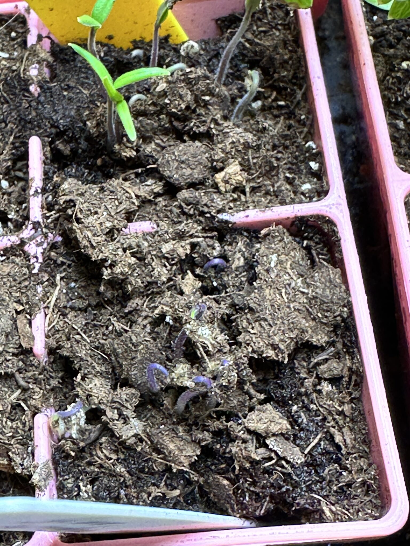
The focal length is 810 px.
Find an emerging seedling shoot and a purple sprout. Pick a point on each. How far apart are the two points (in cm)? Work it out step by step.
Emerging seedling shoot: at (116, 96), depth ≈ 14.6 cm
Purple sprout: at (190, 394), depth ≈ 14.2 cm
Gap across the image ≈ 5.5 cm
Depth gap = 14.6 - 14.2 = 0.4 cm
Total distance = sqrt(gap across the image^2 + depth gap^2) = sqrt(5.5^2 + 0.4^2) = 5.5 cm
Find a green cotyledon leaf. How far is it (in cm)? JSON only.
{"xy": [139, 76], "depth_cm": 14.5}
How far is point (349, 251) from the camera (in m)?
0.153
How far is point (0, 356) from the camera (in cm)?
14.9
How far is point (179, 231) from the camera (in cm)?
15.5
